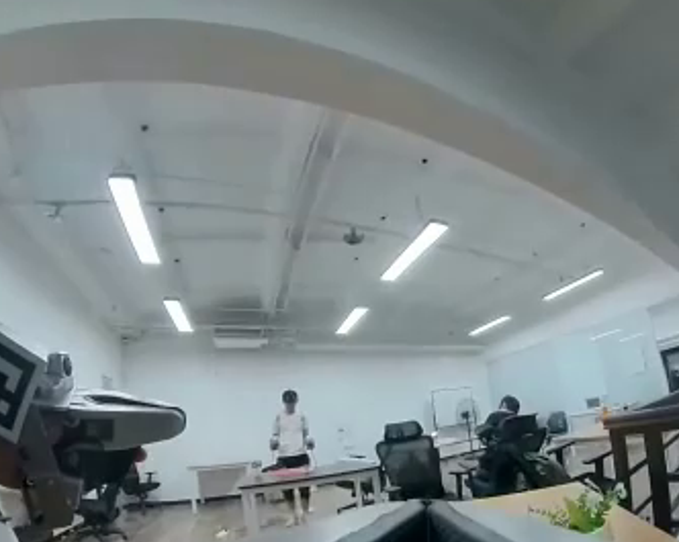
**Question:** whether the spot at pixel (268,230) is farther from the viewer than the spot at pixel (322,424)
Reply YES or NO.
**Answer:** NO.

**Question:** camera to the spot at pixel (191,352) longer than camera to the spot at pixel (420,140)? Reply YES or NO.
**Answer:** YES.

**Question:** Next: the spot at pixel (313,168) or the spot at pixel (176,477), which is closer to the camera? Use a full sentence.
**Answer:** Depth-wise, of the spot at pixel (313,168) and the spot at pixel (176,477), the nearer is the spot at pixel (313,168).

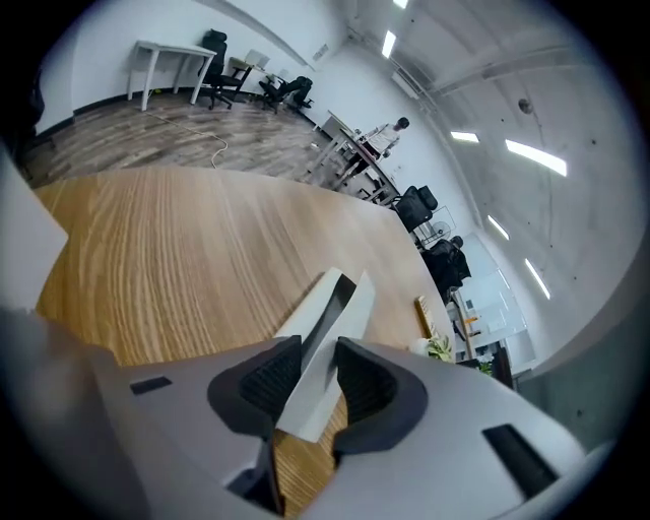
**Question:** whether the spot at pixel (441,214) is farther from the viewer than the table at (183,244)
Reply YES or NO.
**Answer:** YES.

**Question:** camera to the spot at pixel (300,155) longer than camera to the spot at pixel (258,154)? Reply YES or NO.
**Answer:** YES.

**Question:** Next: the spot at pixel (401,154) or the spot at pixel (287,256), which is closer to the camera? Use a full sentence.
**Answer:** Depth-wise, of the spot at pixel (401,154) and the spot at pixel (287,256), the nearer is the spot at pixel (287,256).

